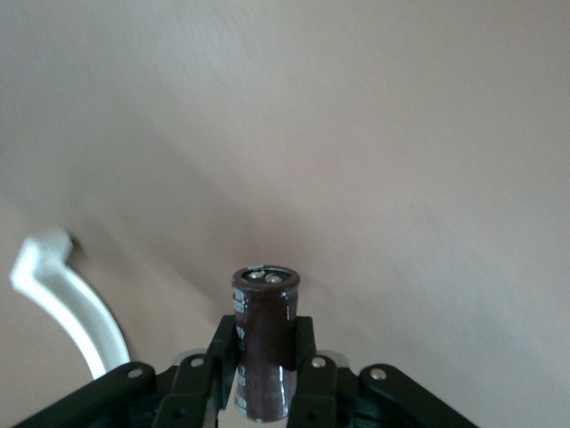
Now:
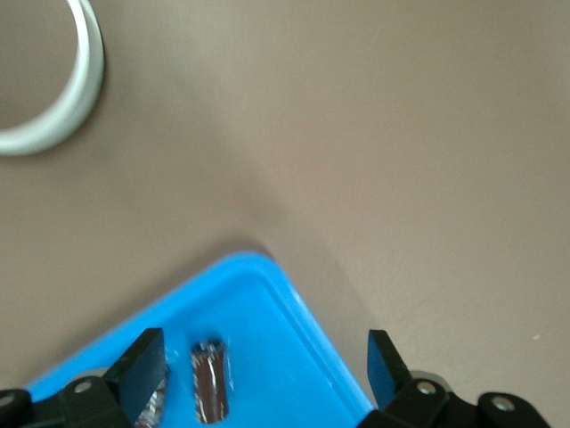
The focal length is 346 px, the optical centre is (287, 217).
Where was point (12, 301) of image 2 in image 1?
out of view
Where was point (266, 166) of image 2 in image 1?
out of view
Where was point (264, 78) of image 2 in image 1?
[361, 341]
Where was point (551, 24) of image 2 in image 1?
out of view
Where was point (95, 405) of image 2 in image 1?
on the gripper
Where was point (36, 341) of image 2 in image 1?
out of view
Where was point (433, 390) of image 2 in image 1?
on the gripper
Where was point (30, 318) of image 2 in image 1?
out of view
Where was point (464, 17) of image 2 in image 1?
out of view
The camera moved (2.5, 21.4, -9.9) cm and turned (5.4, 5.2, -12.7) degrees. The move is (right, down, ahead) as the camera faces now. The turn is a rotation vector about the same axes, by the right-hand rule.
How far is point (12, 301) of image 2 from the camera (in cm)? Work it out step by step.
In image 1: out of view, so can't triangulate
Depth by eye ≈ 29.9 cm
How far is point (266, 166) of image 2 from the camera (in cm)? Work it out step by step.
In image 1: out of view, so can't triangulate
Depth by eye ≈ 29.7 cm
